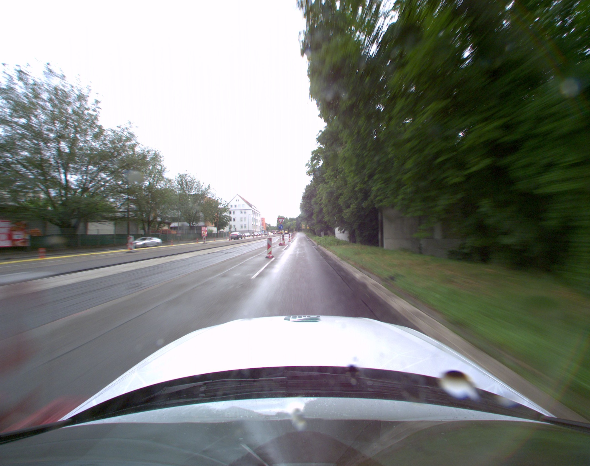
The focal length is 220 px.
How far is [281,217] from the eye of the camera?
88.1 ft

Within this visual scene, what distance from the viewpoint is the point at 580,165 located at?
3.97m

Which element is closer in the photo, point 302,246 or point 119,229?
point 302,246

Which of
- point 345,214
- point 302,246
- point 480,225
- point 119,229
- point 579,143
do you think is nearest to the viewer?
point 579,143

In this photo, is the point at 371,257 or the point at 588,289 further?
the point at 371,257

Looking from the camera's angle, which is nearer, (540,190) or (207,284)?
(540,190)

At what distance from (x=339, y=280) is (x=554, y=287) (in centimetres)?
491

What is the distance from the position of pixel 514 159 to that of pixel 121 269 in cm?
1398

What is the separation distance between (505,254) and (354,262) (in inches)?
202

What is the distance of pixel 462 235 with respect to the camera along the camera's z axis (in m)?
9.78

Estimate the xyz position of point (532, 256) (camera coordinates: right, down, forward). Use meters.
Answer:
(7.75, 0.82, 7.34)

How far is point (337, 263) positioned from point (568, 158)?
25.4 ft

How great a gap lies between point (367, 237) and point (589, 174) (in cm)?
1679

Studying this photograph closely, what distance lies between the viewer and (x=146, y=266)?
10738 millimetres

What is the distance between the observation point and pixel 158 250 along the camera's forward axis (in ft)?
59.8

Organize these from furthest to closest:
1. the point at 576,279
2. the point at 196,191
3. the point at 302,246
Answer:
the point at 196,191, the point at 302,246, the point at 576,279

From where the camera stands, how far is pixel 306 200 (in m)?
52.6

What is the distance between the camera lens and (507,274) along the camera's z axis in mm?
6159

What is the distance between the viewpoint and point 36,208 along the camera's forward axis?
23.8 meters

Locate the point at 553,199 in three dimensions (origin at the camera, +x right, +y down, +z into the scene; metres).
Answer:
(5.40, -0.67, 4.68)

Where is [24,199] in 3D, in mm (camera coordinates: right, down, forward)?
(-23259, -2707, 18656)

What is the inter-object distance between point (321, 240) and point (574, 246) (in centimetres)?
2123

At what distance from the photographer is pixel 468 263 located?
762cm
